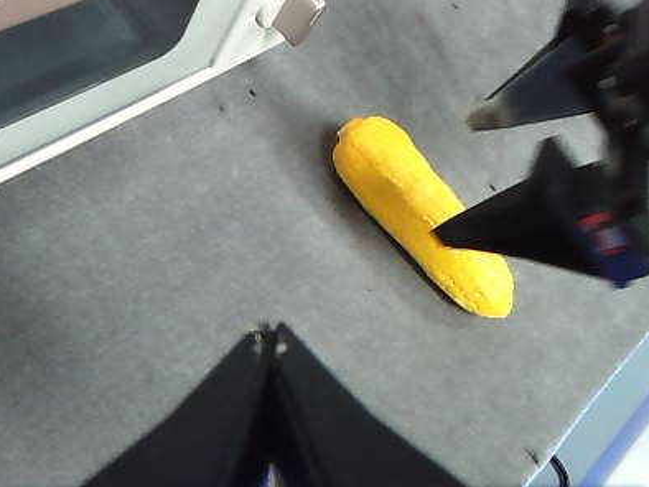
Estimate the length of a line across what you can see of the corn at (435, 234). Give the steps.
True size ≈ 13.4 cm
Edge pixels: (347, 122), (500, 316)
Size in the image = √((500 - 347)² + (316 - 122)²) = 247 px
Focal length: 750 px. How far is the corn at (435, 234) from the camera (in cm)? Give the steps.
Depth = focal length · true size / size in the image = 750 · 13.4 / 247 = 40.7 cm
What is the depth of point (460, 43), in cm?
51.9
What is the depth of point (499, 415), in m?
0.398
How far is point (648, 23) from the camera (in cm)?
29.4
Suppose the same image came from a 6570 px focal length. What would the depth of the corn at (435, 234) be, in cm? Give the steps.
Depth = focal length · true size / size in the image = 6570 · 13.4 / 247 = 356.4 cm
